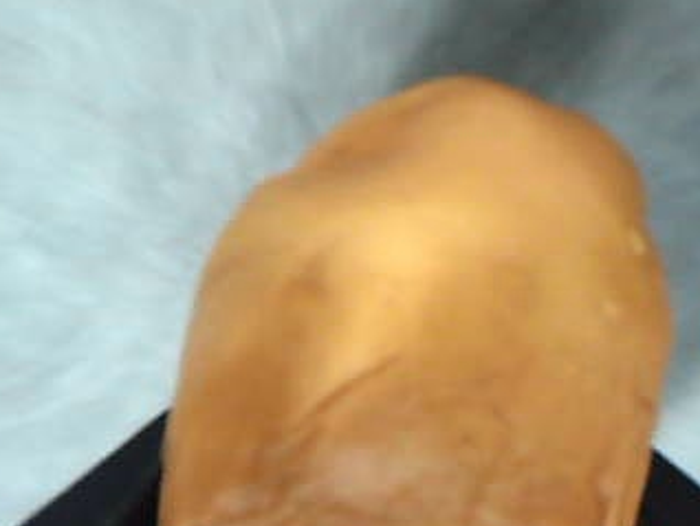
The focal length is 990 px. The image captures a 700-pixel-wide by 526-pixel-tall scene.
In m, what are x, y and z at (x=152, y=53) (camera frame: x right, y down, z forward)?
(-0.031, -0.033, 0.157)

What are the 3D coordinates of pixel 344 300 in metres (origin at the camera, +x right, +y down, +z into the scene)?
(0.000, 0.003, 0.086)

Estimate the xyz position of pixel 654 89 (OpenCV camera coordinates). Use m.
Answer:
(0.045, -0.026, 0.144)

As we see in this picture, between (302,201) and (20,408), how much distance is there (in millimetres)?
122

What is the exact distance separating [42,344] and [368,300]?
118mm

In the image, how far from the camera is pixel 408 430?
0.280ft

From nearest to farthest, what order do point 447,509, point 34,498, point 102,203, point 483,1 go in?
point 447,509 < point 483,1 < point 102,203 < point 34,498

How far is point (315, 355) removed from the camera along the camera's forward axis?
87mm

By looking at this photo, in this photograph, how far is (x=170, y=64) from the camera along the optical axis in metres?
0.157

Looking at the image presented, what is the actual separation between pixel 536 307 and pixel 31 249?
119mm

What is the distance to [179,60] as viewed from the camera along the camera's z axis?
0.514 feet

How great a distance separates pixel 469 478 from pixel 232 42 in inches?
3.58

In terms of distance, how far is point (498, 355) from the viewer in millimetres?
85

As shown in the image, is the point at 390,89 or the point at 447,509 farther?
the point at 390,89

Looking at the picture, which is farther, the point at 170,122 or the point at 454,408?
the point at 170,122

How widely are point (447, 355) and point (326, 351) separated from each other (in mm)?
10

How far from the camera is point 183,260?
0.173 meters

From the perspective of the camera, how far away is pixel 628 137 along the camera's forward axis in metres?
0.148

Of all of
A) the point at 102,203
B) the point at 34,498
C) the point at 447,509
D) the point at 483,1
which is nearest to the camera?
the point at 447,509

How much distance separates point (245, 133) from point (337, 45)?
0.022 m

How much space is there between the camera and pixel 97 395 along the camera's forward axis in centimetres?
19.0

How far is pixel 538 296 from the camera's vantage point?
85 mm

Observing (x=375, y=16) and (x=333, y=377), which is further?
(x=375, y=16)
